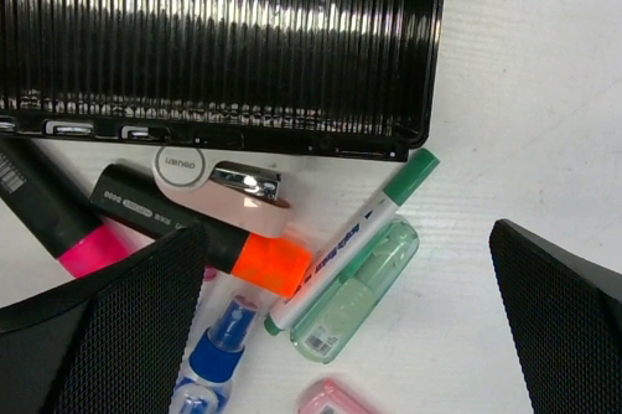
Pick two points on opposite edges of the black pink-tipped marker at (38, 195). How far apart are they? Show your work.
True size ≈ 2.5 cm
Endpoints: (17, 217), (58, 176)
Size in pixels = √((58 − 17)² + (217 − 176)²) = 58 px
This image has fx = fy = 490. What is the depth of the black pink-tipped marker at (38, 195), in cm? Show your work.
Distance = focal length × true size / size in pixels = 490 × 2.5 / 58 = 21.1 cm
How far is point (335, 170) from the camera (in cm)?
24.4
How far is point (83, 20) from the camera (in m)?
0.209
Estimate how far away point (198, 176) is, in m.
0.211
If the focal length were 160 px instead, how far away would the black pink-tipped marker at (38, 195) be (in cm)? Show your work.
Distance = focal length × true size / size in pixels = 160 × 2.5 / 58 = 6.9 cm
